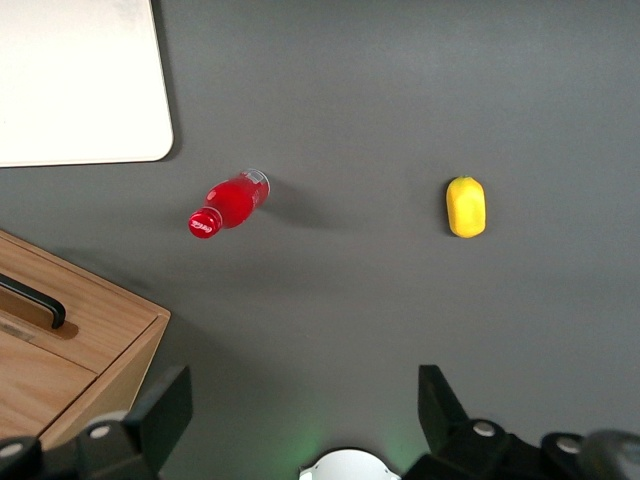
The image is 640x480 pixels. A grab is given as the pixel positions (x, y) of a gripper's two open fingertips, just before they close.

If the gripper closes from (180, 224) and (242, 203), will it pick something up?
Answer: Yes

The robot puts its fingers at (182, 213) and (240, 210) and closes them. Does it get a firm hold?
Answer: Yes

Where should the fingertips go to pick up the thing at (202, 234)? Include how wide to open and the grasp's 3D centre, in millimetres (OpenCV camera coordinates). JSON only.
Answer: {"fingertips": [[195, 198], [228, 235]], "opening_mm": 50, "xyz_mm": [-115, -24, 394]}

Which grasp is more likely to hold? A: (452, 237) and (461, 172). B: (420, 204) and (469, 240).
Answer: A

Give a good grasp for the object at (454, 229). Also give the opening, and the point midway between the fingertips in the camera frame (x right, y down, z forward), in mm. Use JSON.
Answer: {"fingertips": [[430, 213], [495, 200]], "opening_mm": 86, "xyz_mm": [183, -45, 510]}

